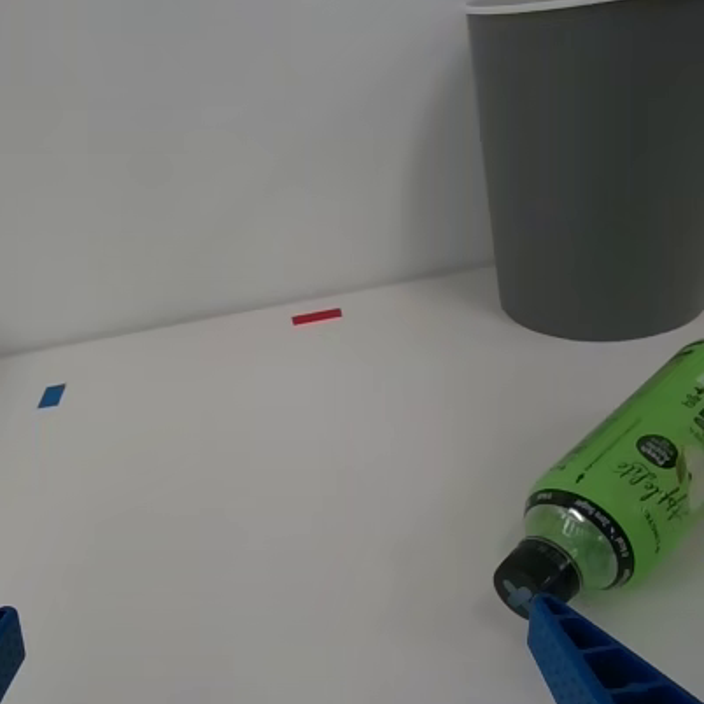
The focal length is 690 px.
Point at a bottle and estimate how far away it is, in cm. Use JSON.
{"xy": [633, 477], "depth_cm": 30.5}
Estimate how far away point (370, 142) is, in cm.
59.2
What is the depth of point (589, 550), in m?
0.299
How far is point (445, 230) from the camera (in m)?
0.638
